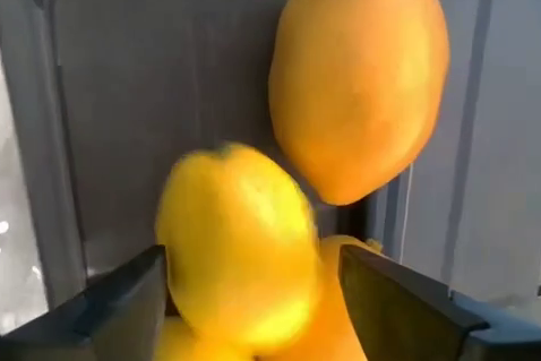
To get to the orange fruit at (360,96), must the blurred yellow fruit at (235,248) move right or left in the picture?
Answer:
Right
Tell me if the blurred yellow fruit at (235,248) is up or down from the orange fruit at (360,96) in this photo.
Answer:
Down
